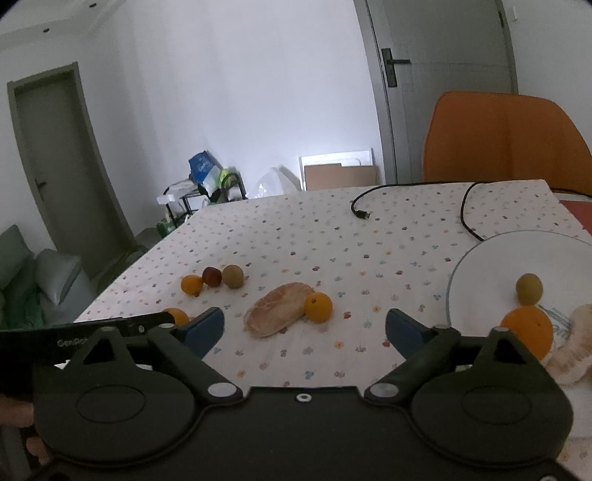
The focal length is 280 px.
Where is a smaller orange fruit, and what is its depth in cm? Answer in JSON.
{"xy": [317, 306], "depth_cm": 23.1}
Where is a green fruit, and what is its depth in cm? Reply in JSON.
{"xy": [233, 276], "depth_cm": 30.3}
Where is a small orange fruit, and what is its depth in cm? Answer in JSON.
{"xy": [529, 323], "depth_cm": 13.2}
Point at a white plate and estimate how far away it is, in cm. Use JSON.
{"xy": [481, 288], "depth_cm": 19.1}
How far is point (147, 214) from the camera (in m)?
2.475
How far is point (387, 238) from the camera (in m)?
0.327
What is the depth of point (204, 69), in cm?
157.3
